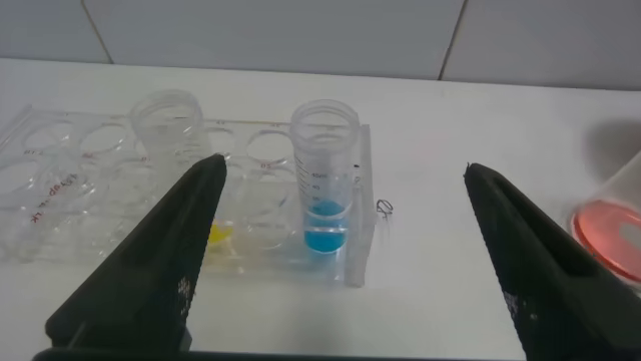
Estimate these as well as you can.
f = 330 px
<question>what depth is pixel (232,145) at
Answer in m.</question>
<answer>Close to 0.307 m.</answer>
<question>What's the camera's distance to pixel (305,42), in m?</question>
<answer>Roughly 0.363 m from the viewpoint.</answer>
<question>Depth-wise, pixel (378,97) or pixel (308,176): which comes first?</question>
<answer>Pretty sure it's pixel (308,176).</answer>
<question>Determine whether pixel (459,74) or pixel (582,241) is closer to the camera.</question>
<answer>Looks like pixel (582,241).</answer>
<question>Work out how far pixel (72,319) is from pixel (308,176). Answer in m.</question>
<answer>Straight line: 0.112 m.</answer>
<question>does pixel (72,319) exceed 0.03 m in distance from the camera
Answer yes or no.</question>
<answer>yes</answer>
